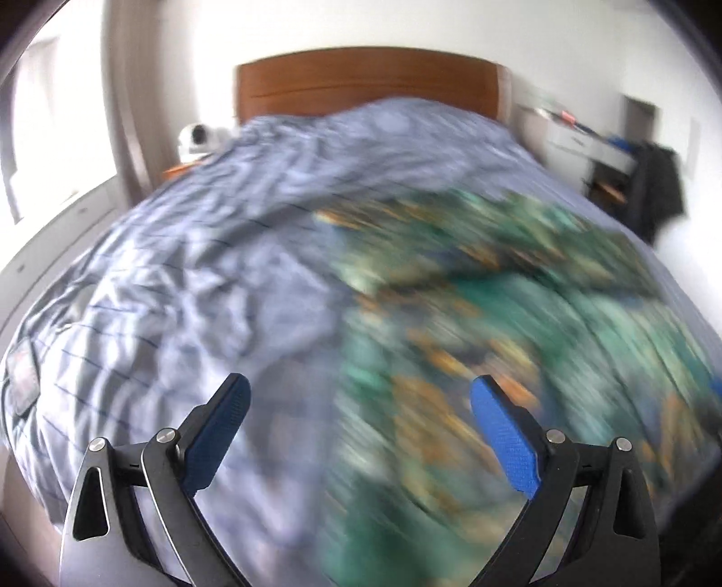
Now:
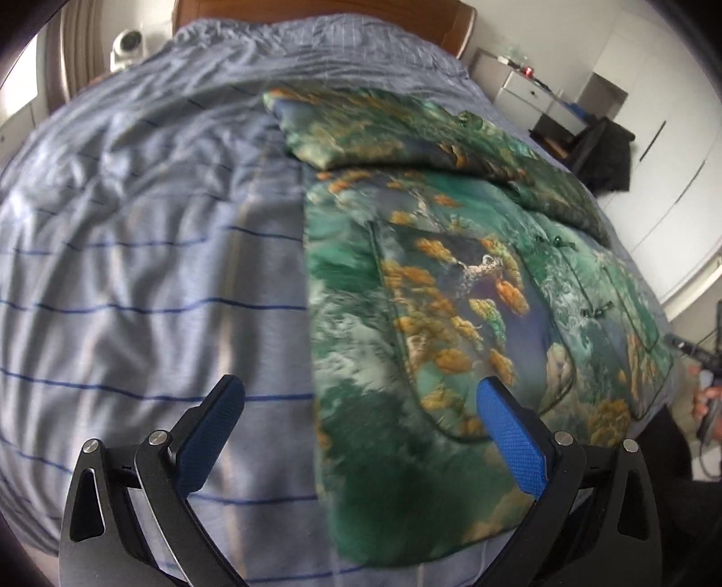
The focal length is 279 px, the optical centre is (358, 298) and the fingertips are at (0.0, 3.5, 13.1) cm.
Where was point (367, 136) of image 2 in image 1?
[402, 257]
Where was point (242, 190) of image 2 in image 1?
[298, 317]
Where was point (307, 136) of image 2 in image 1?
[351, 266]
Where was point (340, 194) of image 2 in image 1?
[374, 320]
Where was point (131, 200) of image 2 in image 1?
[213, 315]
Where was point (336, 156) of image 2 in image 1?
[374, 283]
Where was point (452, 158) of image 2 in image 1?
[478, 262]
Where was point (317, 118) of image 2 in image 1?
[361, 243]
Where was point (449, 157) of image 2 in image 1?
[476, 262]
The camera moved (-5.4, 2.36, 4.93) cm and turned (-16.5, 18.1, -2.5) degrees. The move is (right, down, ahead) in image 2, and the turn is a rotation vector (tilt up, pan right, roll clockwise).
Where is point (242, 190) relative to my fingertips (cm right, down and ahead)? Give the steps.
Match in image 1: (298, 317)
Lens distortion: too large to triangulate
Estimated depth ≈ 20.4 cm
Right of the camera ≈ -9.6 cm
Down from the camera ≈ -8.9 cm
Offset = (right, down, depth) - fingertips = (-9.6, -8.9, 20.4) - (0.0, 3.5, 13.1) = (-9.6, -12.4, 7.3) cm
Would closing now pinch that exact spot? no
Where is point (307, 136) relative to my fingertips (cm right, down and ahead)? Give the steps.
Match in image 1: (351, 266)
Lens distortion: too large to triangulate
Estimated depth ≈ 22.9 cm
Right of the camera ≈ -4.8 cm
Down from the camera ≈ -15.3 cm
Offset = (right, down, depth) - fingertips = (-4.8, -15.3, 22.9) - (0.0, 3.5, 13.1) = (-4.8, -18.8, 9.8) cm
Would closing now pinch that exact spot? no
